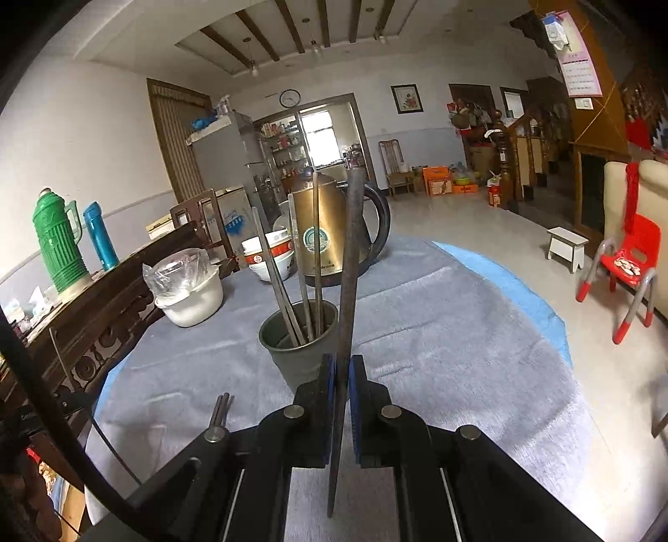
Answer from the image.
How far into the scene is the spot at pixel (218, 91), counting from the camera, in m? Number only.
2.822

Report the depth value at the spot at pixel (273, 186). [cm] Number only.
334.9

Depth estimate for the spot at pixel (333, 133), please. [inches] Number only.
158.0

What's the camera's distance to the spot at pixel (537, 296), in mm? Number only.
316

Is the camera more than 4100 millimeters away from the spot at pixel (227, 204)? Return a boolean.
False

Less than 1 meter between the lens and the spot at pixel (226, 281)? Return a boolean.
True

